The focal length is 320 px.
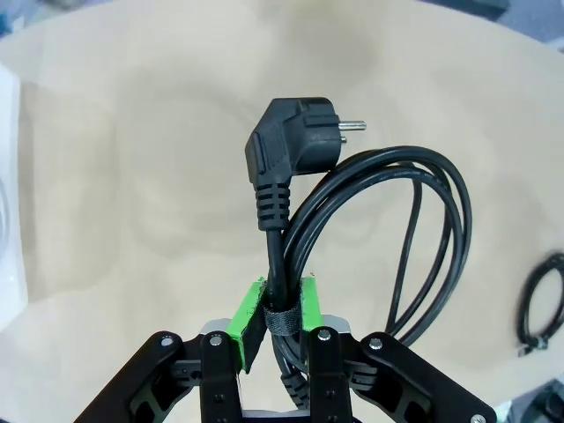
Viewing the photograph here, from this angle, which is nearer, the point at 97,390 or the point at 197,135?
the point at 197,135

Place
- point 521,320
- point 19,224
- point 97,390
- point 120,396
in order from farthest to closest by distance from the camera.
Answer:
point 521,320, point 97,390, point 19,224, point 120,396

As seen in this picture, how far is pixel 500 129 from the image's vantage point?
1.076 ft

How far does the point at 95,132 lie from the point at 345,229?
0.286 metres

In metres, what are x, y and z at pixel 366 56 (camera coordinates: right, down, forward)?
(0.092, -0.173, 0.306)

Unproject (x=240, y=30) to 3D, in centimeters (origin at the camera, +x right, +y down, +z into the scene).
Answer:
(-4.3, -19.6, 29.4)

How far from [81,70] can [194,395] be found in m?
0.401

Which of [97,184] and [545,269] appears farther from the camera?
[545,269]

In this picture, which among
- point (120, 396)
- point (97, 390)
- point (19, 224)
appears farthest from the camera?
point (97, 390)

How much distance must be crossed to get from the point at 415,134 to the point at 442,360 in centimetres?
29.2

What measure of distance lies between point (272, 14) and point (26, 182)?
0.340m

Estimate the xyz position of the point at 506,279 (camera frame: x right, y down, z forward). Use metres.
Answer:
(0.306, 0.084, 0.353)

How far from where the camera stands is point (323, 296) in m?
0.333

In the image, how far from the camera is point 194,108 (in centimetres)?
30.1

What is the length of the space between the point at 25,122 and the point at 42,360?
0.310 m

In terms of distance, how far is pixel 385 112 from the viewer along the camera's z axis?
1.034ft

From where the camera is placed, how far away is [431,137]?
0.322 m

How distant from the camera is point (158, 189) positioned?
12.08 inches

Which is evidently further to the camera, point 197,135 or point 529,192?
point 529,192

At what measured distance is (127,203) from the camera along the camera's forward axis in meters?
0.306

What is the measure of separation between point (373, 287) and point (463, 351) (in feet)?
0.601

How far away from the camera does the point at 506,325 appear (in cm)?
36.3

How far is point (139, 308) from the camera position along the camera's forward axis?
319 millimetres
